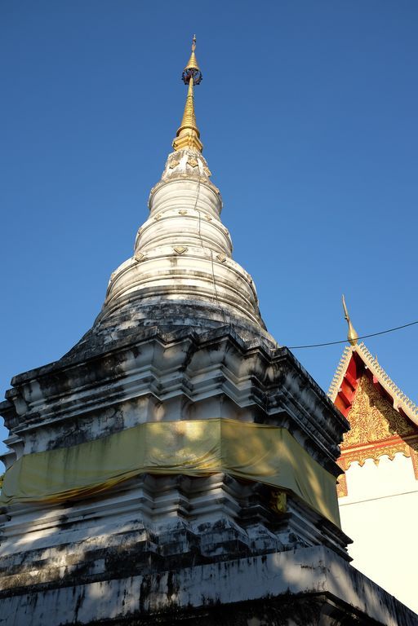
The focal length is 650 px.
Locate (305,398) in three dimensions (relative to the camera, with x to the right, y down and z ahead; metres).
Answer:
(1.09, 0.96, 7.34)

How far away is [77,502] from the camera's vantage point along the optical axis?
6.25m

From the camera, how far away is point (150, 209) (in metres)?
12.8

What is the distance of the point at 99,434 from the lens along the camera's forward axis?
21.8ft

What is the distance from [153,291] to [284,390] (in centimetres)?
263

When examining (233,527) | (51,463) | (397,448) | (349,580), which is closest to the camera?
(349,580)

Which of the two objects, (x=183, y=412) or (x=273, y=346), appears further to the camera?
(x=273, y=346)

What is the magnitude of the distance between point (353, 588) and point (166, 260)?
19.6 ft

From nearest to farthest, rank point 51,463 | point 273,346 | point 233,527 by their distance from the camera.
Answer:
1. point 233,527
2. point 51,463
3. point 273,346

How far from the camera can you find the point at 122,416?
659 centimetres

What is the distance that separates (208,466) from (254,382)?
1.24 m

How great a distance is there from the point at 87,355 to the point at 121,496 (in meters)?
1.63

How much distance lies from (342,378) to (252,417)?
31.0 feet

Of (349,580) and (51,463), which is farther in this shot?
(51,463)

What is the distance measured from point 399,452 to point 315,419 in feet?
25.3

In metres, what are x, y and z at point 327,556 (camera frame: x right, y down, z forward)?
(0.74, 1.51, 4.04)

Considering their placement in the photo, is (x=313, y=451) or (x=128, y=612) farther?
(x=313, y=451)

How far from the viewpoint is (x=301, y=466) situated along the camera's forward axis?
21.6 feet

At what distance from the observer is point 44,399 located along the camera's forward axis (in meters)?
7.12

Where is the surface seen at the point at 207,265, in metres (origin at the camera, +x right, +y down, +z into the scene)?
(-0.02, -0.69, 9.39)

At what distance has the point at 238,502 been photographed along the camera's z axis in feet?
19.9

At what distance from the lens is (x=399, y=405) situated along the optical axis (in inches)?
576

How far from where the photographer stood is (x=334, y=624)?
161 inches
